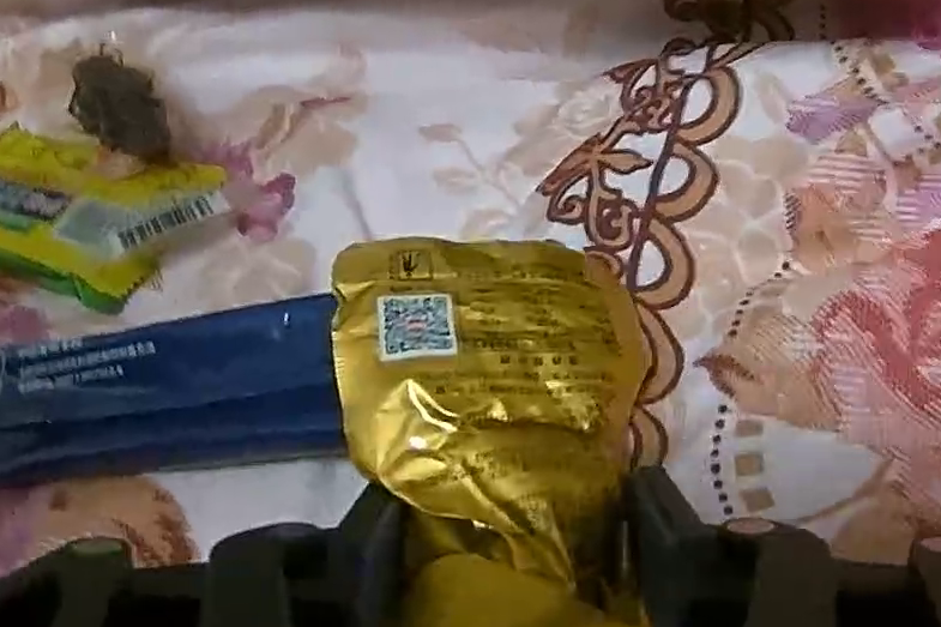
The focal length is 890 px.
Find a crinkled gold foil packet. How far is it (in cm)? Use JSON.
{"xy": [484, 362], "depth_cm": 14.2}
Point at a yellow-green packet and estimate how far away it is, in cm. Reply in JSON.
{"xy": [65, 216], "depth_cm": 23.8}
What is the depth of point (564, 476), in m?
0.130
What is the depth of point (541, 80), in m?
0.261
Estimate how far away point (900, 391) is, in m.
0.173
